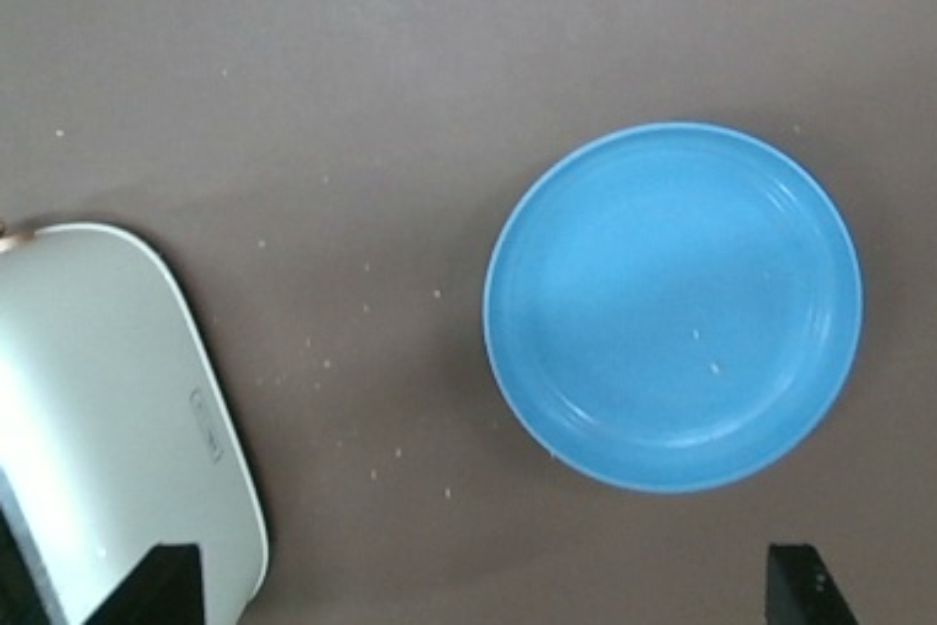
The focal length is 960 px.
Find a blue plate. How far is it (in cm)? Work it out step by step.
Pixel: (675, 289)
Edge pixels: (485, 307), (861, 307)
Apparent size = 861 − 485 = 376 px
Physical size ≈ 19.9 cm
Depth = focal length × physical size / apparent size = 960 × 19.9 / 376 = 50.8 cm
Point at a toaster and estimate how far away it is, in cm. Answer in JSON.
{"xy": [18, 402], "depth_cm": 36.0}
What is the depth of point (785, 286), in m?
0.512
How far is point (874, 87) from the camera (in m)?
0.507
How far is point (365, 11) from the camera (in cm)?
49.5
